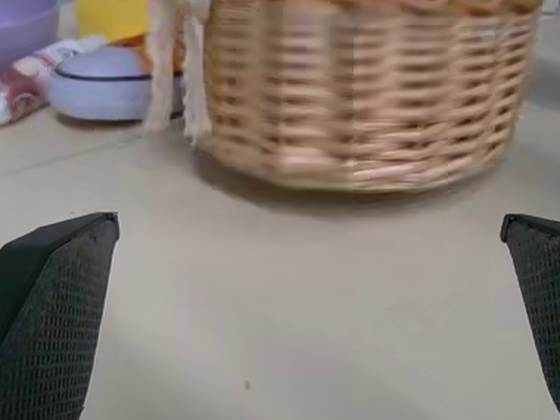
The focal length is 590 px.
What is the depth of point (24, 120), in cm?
42.5
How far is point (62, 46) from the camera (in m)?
0.46
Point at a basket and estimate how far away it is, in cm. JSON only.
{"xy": [361, 58], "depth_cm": 23.4}
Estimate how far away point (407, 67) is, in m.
0.24
